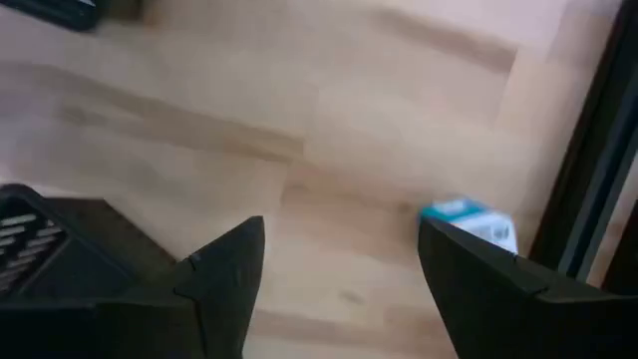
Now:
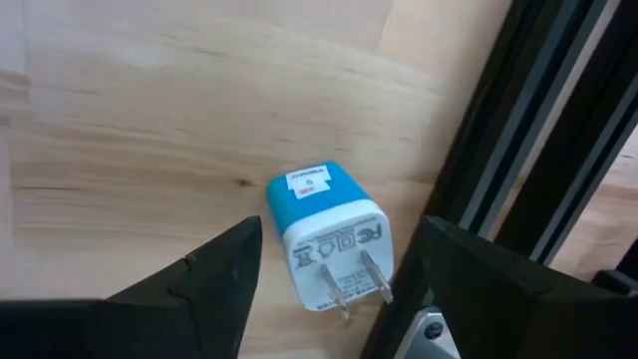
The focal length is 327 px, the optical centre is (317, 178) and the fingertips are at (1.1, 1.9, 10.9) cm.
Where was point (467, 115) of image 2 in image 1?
[562, 168]
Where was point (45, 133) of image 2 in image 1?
[306, 167]
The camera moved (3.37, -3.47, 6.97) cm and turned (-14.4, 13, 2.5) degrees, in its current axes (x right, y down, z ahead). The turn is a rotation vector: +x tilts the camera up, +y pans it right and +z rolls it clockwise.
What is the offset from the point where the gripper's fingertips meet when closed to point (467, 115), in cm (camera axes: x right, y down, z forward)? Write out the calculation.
Match in image 1: (562, 168)
Lens distortion: small
Without the rotation = (562, 168) rotated by (14.4, -13, -2.5) degrees = (466, 81)
Disparity in y = 81 - 115 = -34 px
Pixels from centre = 81 - 178 = -97 px
Depth = (focal length * move down - pixels from centre * move ahead) / disparity = (327 * (-3.47) - (-97) * 6.97) / (-34) = (-1134.69 - (-676.09)) / (-34) = -458.6 / (-34) = 13.5 cm
Right of the camera = (x - centre x) * depth / focal length = (467 - 317) * 13.5 / 327 = 6.2 cm
Down from the camera = (y - centre y) * depth / focal length = (115 - 178) * 13.5 / 327 = -2.6 cm
Offset = (right, down, depth) - fingertips = (6.2, -2.6, 13.5) - (1.1, 1.9, 10.9) = (5.1, -4.5, 2.6) cm
Is that point where the fingertips would close? no
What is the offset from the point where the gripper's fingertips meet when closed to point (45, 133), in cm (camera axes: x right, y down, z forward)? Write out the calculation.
Match in image 1: (306, 167)
Lens distortion: small
Without the rotation = (306, 167) rotated by (14.4, -13, -2.5) degrees = (225, 82)
Disparity in x = 225 - 45 = 180 px
Pixels from centre = 225 - 317 = -92 px
Depth = (focal length * move right - pixels from centre * move ahead) / disparity = (327 * 3.37 - (-92) * 6.97) / 180 = (1101.99 - (-641.24)) / 180 = 1743.23 / 180 = 9.7 cm
Right of the camera ~ -8.2 cm
Down from the camera ~ -1.4 cm
Offset = (right, down, depth) - fingertips = (-8.2, -1.4, 9.7) - (1.1, 1.9, 10.9) = (-9.3, -3.3, -1.2) cm
Is that point where the fingertips would close? no
